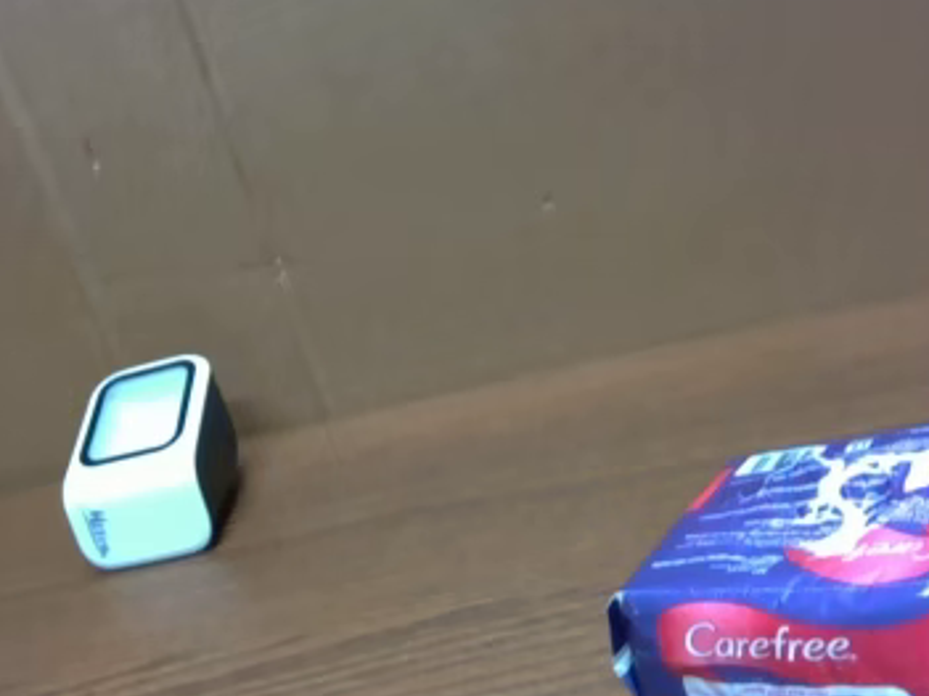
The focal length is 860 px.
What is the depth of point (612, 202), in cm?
57.7
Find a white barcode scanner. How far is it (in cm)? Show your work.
Position in the image: (152, 472)
Edges: (64, 484), (236, 441)
Size in pixels = √((236 − 64)² + (484 − 441)²) = 177 px
True size ≈ 11.4 cm
Depth = focal length × true size ÷ size in pixels = 860 × 11.4 ÷ 177 = 55.4 cm
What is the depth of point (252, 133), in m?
0.582
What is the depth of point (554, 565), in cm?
42.1
